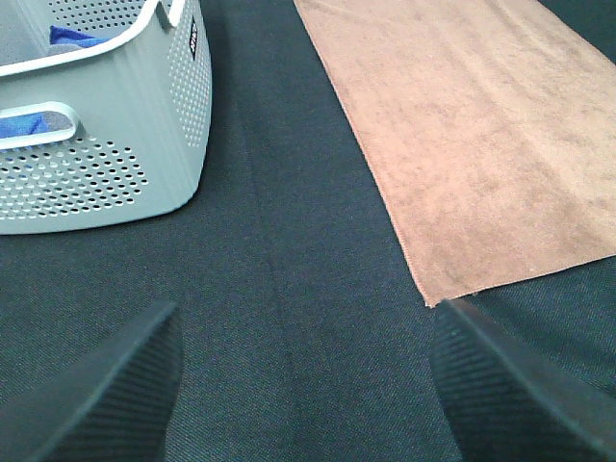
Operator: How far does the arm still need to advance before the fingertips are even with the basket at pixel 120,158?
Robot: 29.3cm
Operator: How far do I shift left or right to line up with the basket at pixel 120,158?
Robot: 15.3cm to the left
